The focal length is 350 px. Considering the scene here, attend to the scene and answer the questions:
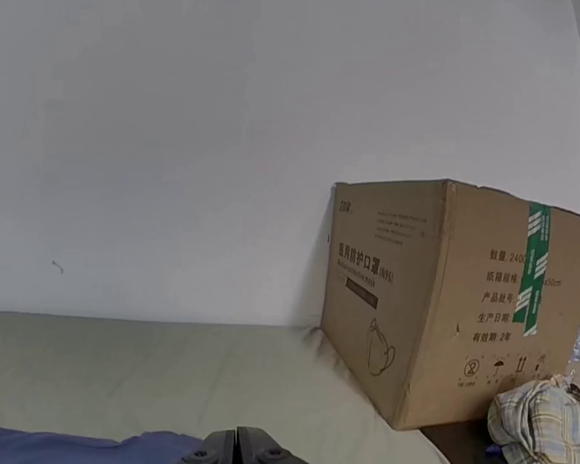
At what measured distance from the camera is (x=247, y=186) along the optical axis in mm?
1164

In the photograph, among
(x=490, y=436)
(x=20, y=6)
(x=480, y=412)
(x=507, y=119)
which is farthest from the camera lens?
(x=507, y=119)

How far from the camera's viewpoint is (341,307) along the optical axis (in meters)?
1.076

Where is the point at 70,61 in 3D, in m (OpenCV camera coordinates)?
(-0.721, -0.618, 0.986)

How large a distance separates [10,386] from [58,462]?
0.987 ft

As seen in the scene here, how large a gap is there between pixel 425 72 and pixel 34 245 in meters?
1.562

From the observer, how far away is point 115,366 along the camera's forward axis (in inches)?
30.02

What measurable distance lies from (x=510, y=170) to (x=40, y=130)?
6.041ft

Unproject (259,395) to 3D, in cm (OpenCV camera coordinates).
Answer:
(-6.1, 36.4, 73.6)

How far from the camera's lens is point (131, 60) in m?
1.034

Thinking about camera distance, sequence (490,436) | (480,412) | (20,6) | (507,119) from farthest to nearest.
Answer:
(507,119) > (20,6) > (480,412) > (490,436)

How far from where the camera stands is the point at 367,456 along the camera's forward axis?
55.8 centimetres

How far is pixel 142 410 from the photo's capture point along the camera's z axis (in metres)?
0.605

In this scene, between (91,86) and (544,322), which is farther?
(91,86)

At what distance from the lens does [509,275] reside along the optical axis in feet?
2.171

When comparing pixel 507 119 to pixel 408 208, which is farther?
pixel 507 119

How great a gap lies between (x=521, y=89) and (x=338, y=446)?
1630mm

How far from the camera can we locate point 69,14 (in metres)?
0.961

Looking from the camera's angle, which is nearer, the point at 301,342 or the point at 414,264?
the point at 414,264

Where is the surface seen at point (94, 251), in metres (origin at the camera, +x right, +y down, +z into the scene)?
(-0.652, 0.052, 1.075)

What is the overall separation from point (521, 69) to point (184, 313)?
70.75 inches

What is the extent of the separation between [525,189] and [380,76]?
840 millimetres

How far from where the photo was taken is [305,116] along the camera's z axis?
3.863 feet
